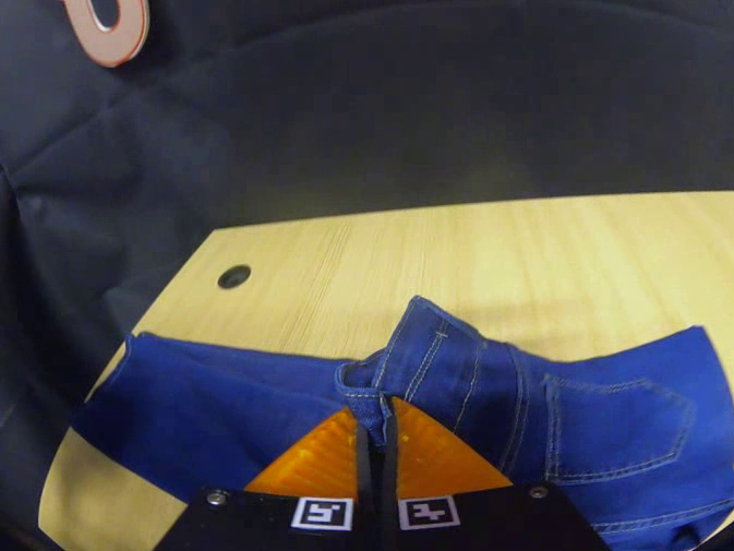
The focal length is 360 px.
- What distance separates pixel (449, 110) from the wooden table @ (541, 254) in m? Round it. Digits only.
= 0.22
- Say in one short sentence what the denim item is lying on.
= The denim item is lying on a light wooden table.
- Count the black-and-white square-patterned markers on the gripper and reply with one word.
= Two
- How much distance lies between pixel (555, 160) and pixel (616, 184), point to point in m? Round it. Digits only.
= 0.11
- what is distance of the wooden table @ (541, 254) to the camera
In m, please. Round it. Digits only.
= 0.37
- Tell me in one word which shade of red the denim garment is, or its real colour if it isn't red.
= Blue
